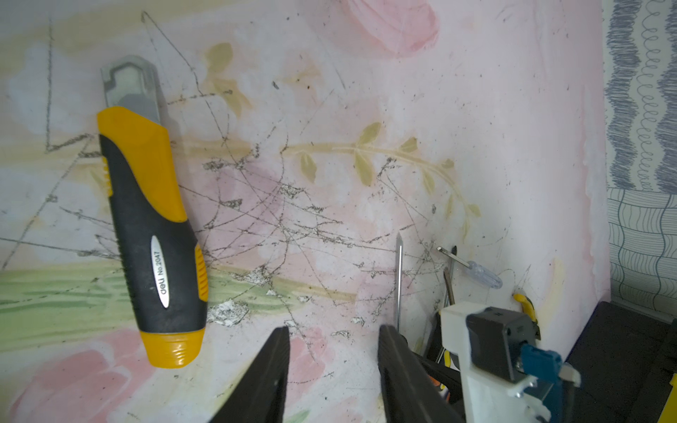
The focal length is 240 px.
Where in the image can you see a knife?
(154, 234)

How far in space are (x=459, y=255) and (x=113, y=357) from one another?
1.043ft

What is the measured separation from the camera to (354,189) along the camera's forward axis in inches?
7.89

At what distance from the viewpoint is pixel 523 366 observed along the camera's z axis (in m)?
0.151

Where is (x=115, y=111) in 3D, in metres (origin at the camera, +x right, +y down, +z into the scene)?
(-0.106, -0.043, 0.115)

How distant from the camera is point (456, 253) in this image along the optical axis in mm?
276

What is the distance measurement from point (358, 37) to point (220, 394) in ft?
0.894

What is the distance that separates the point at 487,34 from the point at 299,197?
0.250 m

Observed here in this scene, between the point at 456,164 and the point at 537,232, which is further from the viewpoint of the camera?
the point at 537,232

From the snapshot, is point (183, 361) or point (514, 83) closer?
point (183, 361)

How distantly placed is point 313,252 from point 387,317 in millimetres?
114

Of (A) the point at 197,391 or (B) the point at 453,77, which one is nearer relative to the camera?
(A) the point at 197,391

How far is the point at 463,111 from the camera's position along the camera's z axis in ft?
0.803

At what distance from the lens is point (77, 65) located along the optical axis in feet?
0.381

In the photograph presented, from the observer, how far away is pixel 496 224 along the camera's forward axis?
30.9cm

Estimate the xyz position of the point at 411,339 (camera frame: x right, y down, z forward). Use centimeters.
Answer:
(8.7, 14.1, 27.0)

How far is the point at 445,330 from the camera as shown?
17.3 cm

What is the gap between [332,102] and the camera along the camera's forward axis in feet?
0.585
